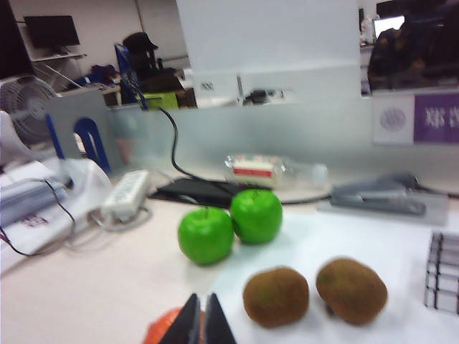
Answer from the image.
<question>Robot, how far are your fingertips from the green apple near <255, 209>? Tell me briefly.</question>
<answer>Looks like 14.3 inches.</answer>
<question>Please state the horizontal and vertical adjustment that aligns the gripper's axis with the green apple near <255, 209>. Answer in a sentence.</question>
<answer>The gripper should go 1.3 inches right and 8.0 inches down.</answer>
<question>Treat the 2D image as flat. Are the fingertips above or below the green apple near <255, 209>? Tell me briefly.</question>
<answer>The fingertips appear below the green apple near <255, 209> in the 2D image.</answer>
